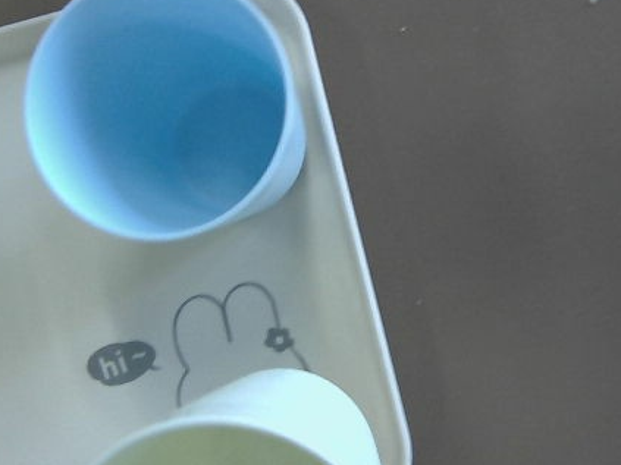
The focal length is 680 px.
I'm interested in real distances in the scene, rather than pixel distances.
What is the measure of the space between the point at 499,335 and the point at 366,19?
131mm

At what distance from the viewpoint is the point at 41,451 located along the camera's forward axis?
0.28 metres

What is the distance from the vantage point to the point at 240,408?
21.6 centimetres

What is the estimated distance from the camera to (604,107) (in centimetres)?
24.6

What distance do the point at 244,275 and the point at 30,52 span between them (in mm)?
129

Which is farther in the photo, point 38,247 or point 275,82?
point 38,247

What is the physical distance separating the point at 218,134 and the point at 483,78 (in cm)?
10.4

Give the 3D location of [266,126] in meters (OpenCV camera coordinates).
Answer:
(-0.017, -0.041, 0.260)

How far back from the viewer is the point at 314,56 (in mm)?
257

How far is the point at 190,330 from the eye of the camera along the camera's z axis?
10.55 inches

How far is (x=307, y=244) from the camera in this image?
0.857 feet

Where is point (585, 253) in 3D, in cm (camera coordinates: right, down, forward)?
(10.0, 0.8, 24.6)

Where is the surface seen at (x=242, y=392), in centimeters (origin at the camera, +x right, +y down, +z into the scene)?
(-2.3, 5.4, 23.6)

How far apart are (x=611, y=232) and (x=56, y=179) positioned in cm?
18.9

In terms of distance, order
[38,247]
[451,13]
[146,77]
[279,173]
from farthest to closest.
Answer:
[38,247] > [451,13] > [146,77] > [279,173]

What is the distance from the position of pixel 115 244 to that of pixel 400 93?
0.417ft

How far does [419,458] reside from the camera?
254 millimetres

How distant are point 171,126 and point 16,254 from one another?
8.3cm

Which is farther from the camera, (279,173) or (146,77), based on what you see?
(146,77)

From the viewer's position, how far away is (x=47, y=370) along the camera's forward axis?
0.28 m

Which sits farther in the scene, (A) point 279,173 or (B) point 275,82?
(B) point 275,82

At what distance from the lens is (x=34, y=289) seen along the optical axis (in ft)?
0.91

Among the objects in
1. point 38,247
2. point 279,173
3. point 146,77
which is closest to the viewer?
point 279,173
